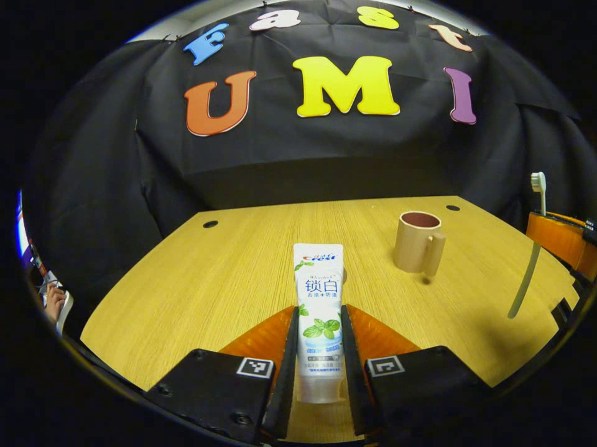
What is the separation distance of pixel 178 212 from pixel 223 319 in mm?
619

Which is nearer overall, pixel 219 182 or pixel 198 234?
pixel 198 234

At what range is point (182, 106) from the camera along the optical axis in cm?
52.8

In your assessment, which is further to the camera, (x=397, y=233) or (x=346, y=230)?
(x=346, y=230)

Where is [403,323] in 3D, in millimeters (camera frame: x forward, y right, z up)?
(202, 134, -150)

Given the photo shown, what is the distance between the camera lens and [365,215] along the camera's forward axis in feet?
1.74

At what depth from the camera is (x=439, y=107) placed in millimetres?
446

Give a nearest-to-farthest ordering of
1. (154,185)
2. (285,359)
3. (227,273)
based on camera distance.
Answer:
(285,359), (227,273), (154,185)

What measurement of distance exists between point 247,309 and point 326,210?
41.5cm

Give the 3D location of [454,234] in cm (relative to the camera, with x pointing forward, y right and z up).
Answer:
(37.0, 37.2, -3.0)

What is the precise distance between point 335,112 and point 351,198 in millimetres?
340

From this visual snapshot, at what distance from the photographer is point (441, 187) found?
1.997 ft

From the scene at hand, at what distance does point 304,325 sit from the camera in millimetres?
104

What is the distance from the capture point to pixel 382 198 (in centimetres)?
65.4

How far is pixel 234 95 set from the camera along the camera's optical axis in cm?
52.2

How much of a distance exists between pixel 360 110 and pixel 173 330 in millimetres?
775

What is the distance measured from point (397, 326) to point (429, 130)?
0.69 meters

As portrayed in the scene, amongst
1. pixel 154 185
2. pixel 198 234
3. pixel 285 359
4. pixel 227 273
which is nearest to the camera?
pixel 285 359

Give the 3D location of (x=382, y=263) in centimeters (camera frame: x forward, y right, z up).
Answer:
(33.0, 15.0, -8.3)

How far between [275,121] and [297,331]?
64.6 centimetres

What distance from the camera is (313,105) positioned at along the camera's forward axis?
1.737ft

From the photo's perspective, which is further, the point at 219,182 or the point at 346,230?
the point at 219,182

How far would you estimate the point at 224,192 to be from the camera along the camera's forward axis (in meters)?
0.68
